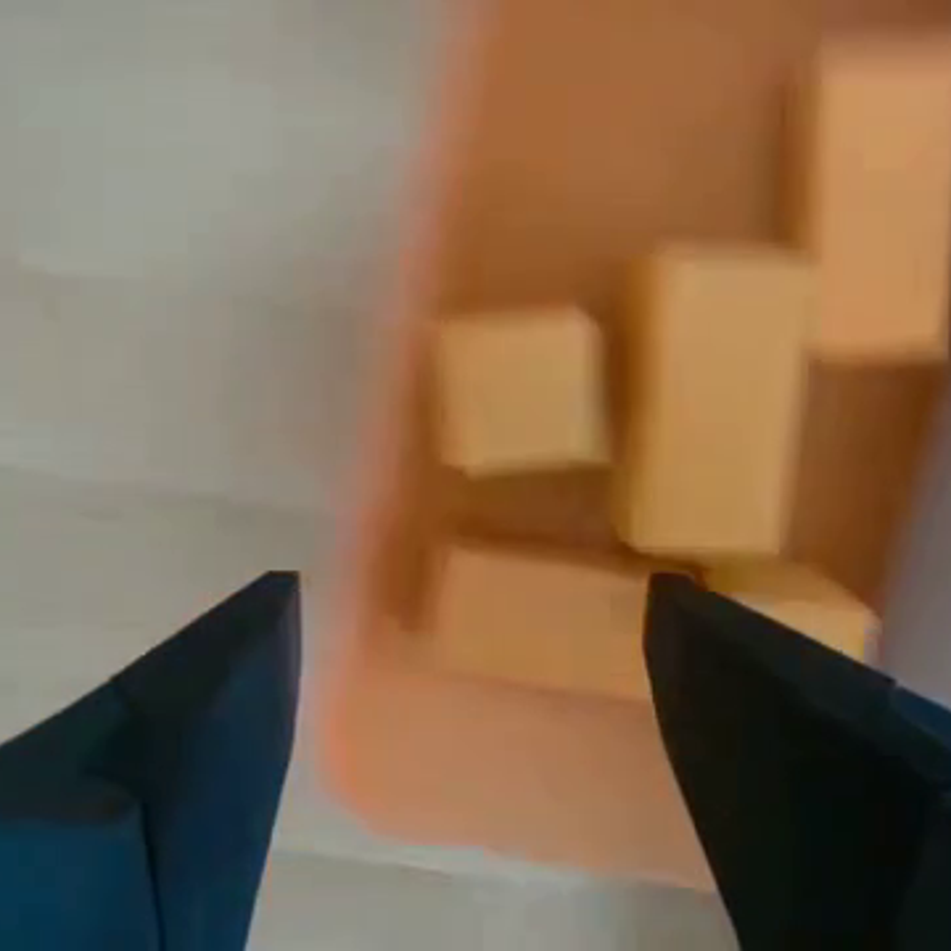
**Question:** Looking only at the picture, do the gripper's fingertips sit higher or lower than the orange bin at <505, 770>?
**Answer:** higher

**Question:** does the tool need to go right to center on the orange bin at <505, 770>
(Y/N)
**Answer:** Y

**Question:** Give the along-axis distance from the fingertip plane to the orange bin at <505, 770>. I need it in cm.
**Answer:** 9.5

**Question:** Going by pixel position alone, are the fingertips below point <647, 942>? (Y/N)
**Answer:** N

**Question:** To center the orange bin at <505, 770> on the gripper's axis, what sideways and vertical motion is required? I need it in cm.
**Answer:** right 1.9, down 10.0

